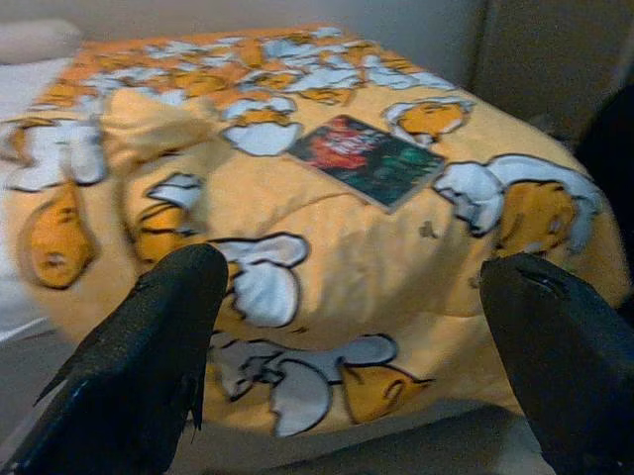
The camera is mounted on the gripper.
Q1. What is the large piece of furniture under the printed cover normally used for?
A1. It looks like a bed, which is normally used for sleeping or resting.

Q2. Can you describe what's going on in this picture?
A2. A bed is covered with a yellowish-orange cartoon-print cover, and a flat rectangular item with red and dark green artwork lies on top of it. Two dark gripper fingers reach in from the lower left and right. The picture is rather dim and blurry, with a plain wall behind the bed.

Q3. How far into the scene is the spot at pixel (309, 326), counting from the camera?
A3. 47 cm.

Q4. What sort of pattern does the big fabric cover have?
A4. It has a repeating print of cartoon-like figures in orange and white with dark outlines on a yellowish-orange background.

